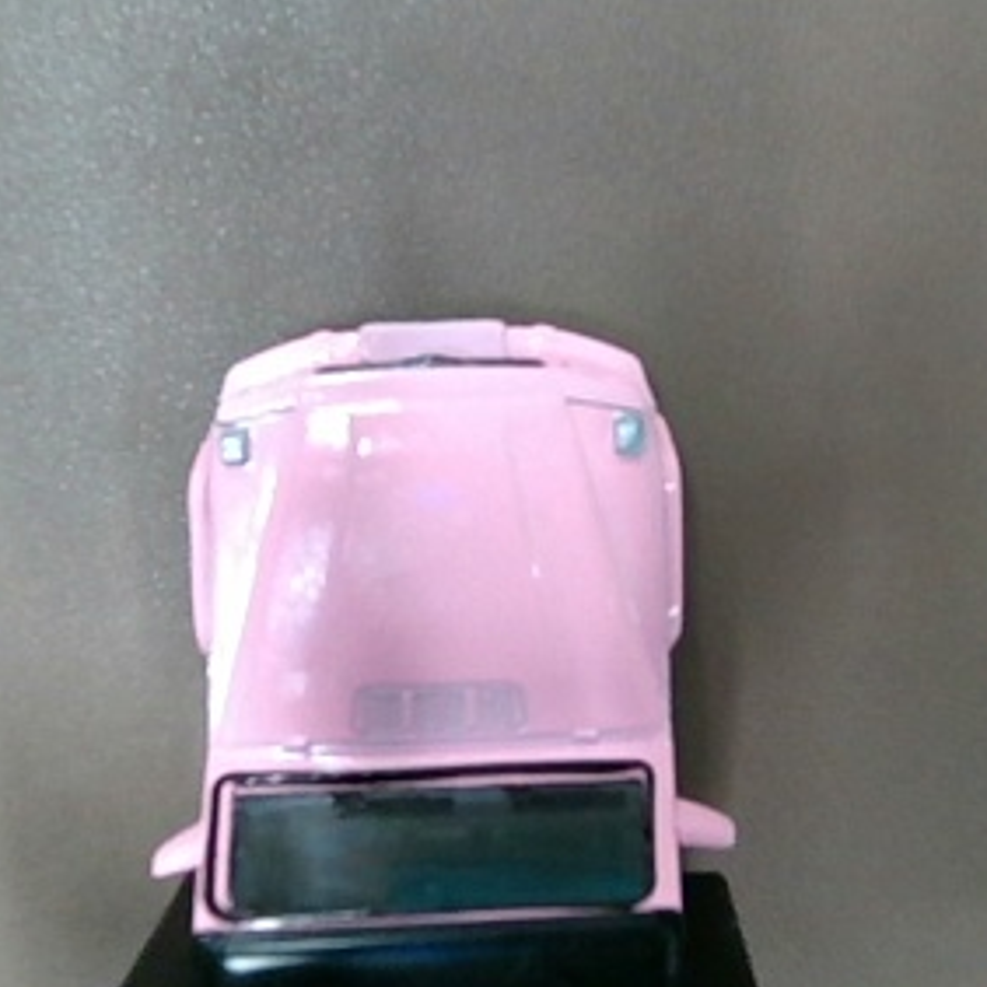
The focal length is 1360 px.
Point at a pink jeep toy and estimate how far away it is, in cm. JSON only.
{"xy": [439, 512], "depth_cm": 12.3}
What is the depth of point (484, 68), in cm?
15.8
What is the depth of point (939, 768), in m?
0.170
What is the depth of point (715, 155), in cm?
16.0
